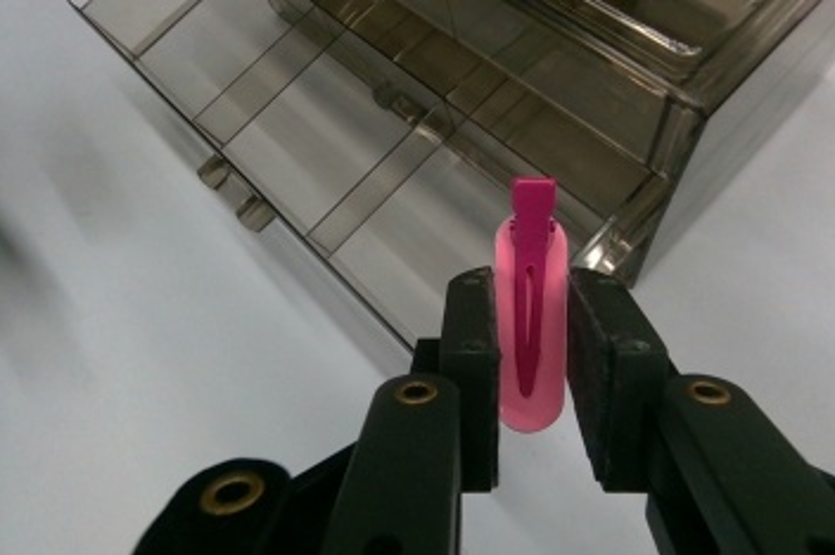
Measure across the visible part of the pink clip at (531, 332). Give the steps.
Physical span ≈ 4.6 cm
Edges: (531, 179), (531, 430)
Span in the image = 430 - 179 = 251 px
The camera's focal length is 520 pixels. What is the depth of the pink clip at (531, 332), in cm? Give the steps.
Depth = focal length × physical span / span in the image = 520 × 4.6 / 251 = 9.5 cm
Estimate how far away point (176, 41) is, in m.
0.271
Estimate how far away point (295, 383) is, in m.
0.199
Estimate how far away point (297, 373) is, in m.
0.200
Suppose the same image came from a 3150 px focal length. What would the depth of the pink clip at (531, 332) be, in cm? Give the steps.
Depth = focal length × physical span / span in the image = 3150 × 4.6 / 251 = 57.7 cm
